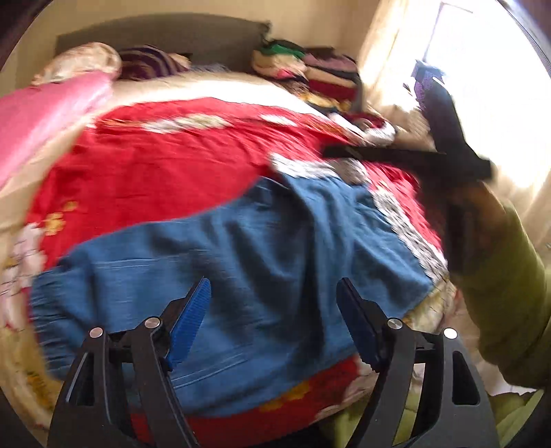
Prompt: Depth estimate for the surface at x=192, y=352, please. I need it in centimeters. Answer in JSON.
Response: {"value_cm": 12.9}

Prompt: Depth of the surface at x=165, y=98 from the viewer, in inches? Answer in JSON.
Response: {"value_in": 24.4}

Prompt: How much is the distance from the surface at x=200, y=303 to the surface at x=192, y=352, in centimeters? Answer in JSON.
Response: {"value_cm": 6.9}

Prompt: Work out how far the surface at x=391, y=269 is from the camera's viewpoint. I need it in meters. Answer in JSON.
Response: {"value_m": 0.233}

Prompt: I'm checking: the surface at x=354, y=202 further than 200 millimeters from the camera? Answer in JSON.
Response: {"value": true}

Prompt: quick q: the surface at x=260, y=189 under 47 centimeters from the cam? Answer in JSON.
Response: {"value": true}

